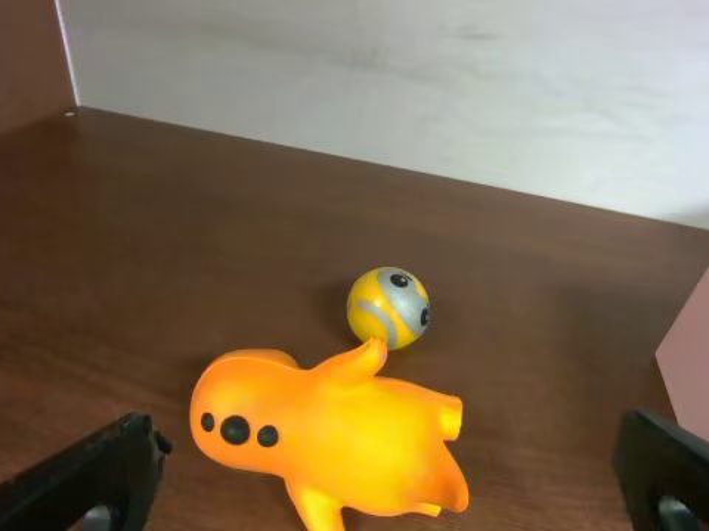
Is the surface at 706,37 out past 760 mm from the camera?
No
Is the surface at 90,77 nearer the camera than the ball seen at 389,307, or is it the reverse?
The ball seen at 389,307 is the nearer one.
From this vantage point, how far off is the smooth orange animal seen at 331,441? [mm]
I'd estimate 214 mm.
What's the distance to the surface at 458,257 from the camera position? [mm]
Maybe 450 mm.
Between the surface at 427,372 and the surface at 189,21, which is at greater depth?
The surface at 189,21 is the more distant one.
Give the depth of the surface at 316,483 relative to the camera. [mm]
Somewhere near 219 mm.
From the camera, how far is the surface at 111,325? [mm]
Somewhere near 342 mm.
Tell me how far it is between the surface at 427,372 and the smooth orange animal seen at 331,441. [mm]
Just about 128 mm.
